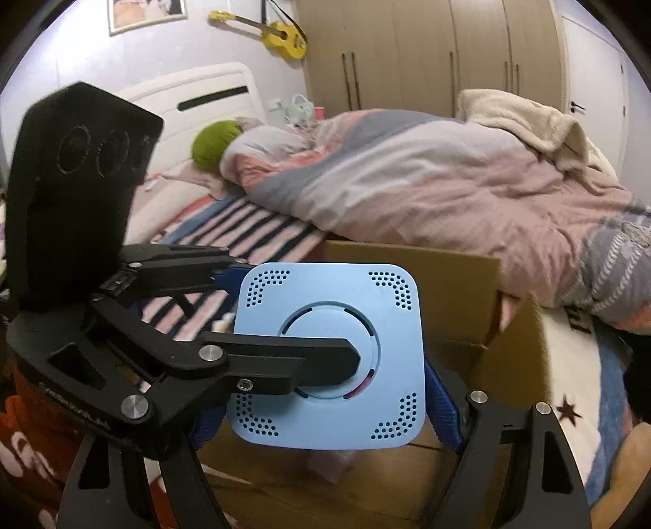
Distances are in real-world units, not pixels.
* **the spot at pixel (213,228) → the spot at pixel (231,346) length:** 25.3 in
* **depth at the spot at pixel (527,232):** 11.0 in
* **the spot at pixel (325,232) depth estimate:** 21.0 in
* **viewer distance to the spot at pixel (231,346):** 2.8 in
